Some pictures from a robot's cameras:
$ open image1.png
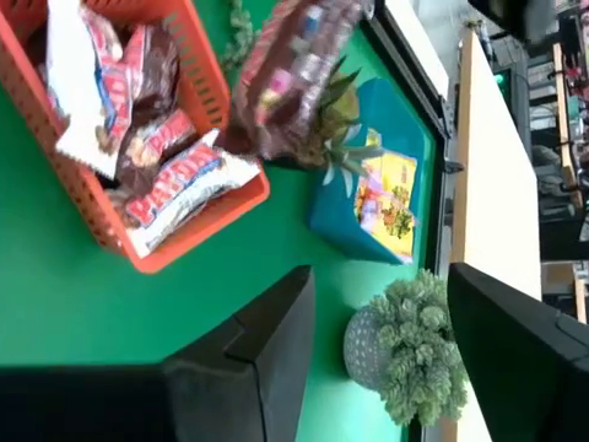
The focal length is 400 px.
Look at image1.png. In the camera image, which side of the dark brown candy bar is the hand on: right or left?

right

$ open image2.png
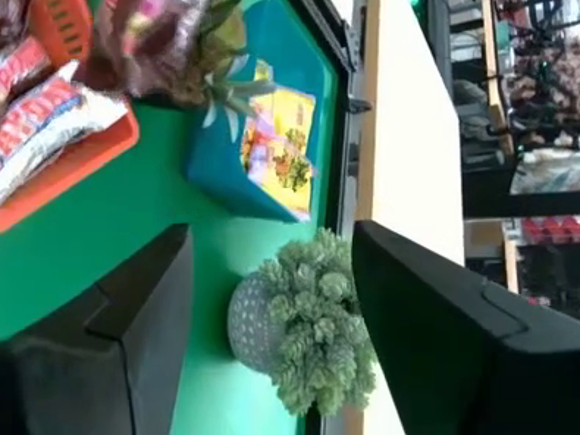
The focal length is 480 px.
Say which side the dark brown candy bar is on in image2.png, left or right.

left

